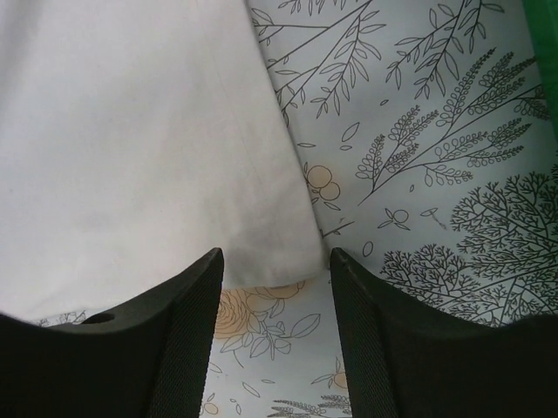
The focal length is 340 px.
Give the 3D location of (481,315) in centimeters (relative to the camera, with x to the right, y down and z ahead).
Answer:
(8.6, 4.4, 14.4)

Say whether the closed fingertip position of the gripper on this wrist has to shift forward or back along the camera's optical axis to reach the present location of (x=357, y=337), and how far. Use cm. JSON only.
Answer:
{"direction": "back", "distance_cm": 5.8}

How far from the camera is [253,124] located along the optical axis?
142 mm

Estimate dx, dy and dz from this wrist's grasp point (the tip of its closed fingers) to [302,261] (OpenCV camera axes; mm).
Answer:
(12, 3, 8)

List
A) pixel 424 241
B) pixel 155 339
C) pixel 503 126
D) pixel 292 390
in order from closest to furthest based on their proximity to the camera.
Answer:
pixel 155 339 → pixel 503 126 → pixel 424 241 → pixel 292 390

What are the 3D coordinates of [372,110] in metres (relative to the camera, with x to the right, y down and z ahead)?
(0.035, -0.039, 0.128)

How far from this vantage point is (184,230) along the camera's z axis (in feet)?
0.55

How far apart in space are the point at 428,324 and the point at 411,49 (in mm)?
95

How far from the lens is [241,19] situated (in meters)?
0.13

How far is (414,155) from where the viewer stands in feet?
0.43

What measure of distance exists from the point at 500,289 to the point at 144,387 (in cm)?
13.7

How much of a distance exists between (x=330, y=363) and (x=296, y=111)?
124 mm

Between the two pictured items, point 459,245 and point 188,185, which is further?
point 188,185

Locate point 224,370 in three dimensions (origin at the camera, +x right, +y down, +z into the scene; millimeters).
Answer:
(-31, 89, 193)

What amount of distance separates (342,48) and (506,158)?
72 mm

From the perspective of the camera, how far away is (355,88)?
0.13 metres

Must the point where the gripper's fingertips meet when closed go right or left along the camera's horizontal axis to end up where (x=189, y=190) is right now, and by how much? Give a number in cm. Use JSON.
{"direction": "left", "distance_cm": 4.1}

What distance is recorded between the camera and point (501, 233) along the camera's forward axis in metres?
0.13

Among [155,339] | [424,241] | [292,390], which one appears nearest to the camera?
[155,339]

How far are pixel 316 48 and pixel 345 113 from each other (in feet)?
0.09

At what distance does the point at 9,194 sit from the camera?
0.19 m

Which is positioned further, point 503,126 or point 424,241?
point 424,241

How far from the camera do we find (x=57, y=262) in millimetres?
199

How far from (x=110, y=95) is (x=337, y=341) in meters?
0.16

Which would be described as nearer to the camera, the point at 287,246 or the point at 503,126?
the point at 503,126

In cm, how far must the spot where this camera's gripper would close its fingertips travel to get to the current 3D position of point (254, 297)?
3.3

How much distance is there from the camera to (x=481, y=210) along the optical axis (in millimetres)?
130
